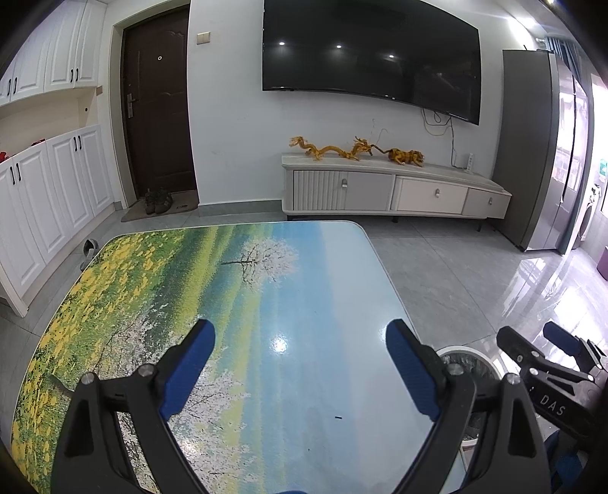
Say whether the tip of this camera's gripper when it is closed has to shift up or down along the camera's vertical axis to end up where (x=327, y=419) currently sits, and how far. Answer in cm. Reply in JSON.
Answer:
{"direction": "down", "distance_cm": 11.3}

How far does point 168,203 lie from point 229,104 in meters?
0.991

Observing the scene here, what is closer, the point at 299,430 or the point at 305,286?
the point at 299,430

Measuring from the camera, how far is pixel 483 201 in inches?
51.27

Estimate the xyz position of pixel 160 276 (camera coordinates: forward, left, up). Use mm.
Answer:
(327, 227, -34)

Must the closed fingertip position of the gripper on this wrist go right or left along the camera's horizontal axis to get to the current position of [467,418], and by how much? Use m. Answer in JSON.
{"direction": "right", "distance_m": 0.048}

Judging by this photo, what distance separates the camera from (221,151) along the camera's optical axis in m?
1.327

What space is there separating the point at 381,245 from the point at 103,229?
217.5 cm

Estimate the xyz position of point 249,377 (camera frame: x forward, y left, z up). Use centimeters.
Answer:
(20.7, 5.1, -12.1)

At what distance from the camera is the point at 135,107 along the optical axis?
1.470 meters

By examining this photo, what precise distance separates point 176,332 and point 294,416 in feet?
0.559

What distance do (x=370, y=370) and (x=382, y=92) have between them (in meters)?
1.482

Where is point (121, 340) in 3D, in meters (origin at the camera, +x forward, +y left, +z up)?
(0.222, 0.234, -0.110)

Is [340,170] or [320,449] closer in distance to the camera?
[320,449]

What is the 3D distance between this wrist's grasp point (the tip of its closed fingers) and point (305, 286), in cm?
18.9

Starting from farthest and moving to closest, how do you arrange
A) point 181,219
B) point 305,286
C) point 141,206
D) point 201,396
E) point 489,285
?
point 141,206 → point 181,219 → point 489,285 → point 305,286 → point 201,396

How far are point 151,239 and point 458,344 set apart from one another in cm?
104.2

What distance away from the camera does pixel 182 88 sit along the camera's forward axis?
146.9cm

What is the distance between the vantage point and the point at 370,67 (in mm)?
997

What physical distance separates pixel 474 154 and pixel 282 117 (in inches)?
60.66

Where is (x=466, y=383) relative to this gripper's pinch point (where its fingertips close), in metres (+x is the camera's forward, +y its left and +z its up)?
(-0.076, -0.056, -0.008)

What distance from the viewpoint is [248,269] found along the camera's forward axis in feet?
1.141

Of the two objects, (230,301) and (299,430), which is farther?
(230,301)

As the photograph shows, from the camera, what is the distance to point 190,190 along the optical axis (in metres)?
2.016

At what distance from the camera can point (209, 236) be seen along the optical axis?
424 mm

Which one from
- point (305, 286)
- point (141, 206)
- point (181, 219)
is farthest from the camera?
point (141, 206)

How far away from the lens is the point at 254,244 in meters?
0.402
